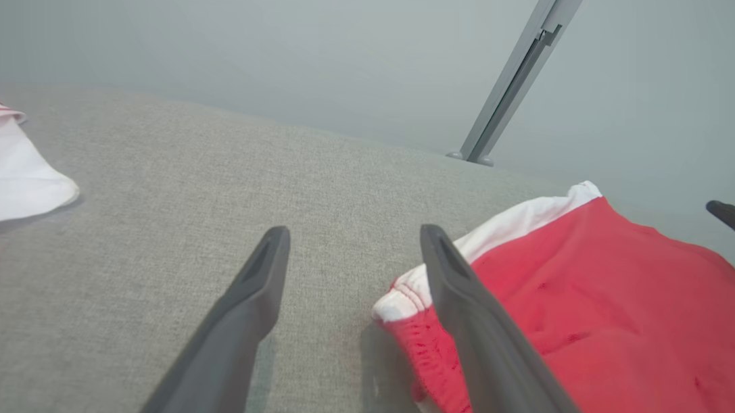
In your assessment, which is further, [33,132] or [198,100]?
[198,100]

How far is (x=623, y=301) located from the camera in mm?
200

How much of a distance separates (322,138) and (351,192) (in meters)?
0.090

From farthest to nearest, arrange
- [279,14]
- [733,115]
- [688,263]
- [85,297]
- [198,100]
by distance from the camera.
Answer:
[733,115], [198,100], [279,14], [688,263], [85,297]

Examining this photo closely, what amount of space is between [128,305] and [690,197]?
1161mm

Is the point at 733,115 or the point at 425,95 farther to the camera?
the point at 733,115

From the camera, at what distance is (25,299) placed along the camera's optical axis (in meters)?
0.128

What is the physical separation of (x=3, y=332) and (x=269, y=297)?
123 millimetres

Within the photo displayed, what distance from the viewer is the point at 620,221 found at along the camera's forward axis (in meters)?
0.298

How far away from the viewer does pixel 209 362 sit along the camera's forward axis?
0.204 feet

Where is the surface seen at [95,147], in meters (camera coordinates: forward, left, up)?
(0.211, 0.178, 0.039)

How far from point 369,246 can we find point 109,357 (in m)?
0.135

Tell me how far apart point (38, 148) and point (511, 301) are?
295 millimetres

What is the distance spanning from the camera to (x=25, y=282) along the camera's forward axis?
13.3 cm

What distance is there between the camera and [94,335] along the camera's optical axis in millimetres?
126

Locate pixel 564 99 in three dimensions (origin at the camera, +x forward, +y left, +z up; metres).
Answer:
(0.639, -0.379, 0.207)

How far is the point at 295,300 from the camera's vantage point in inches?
6.40

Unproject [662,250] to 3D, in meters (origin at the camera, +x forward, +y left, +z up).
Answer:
(0.274, -0.248, -0.037)

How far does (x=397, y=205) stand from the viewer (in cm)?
25.0

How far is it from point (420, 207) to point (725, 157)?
3.137 feet

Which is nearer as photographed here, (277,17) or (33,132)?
(33,132)

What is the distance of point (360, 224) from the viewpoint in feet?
0.721

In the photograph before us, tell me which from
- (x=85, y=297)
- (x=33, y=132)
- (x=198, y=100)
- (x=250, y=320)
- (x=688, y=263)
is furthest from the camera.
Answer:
(x=198, y=100)
